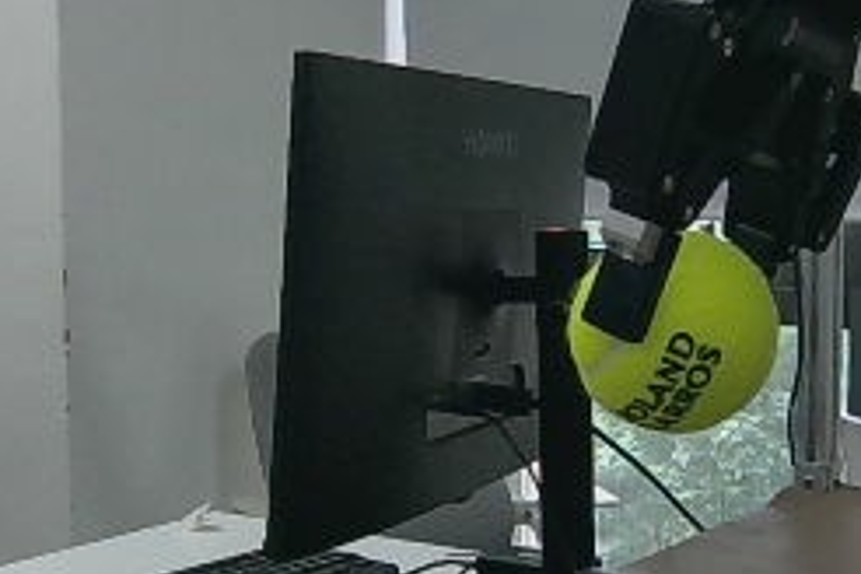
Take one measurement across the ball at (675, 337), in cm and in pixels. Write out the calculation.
Actual span ≈ 6.4 cm
Edge pixels: (579, 374), (772, 302)
Apparent span = √((772 - 579)² + (374 - 302)²) = 206 px
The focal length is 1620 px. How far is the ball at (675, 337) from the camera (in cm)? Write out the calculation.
Distance from the camera = focal length · actual span / apparent span = 1620 · 6.4 / 206 = 50.3 cm
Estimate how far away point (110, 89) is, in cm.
231.3
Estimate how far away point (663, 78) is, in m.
0.468
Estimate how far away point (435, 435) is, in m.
1.169
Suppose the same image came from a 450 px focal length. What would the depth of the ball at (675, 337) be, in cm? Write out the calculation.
Distance from the camera = focal length · actual span / apparent span = 450 · 6.4 / 206 = 14.0 cm
